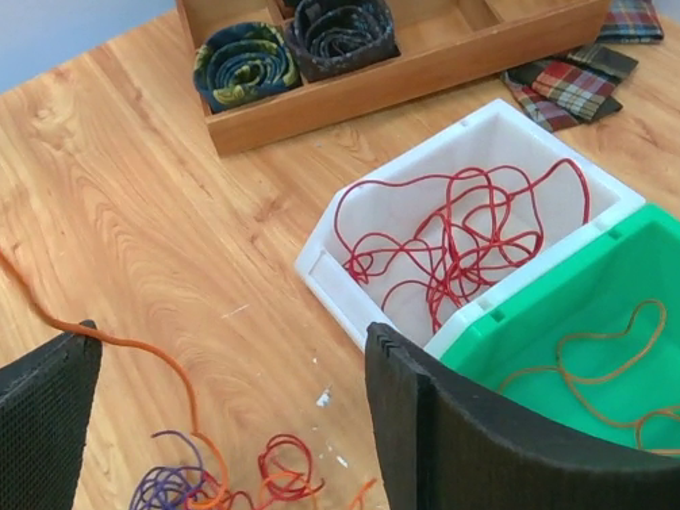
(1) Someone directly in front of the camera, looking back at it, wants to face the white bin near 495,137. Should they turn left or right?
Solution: left
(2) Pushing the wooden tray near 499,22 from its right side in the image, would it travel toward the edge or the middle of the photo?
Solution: the middle
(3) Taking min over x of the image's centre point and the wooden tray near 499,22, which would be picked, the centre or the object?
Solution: the centre
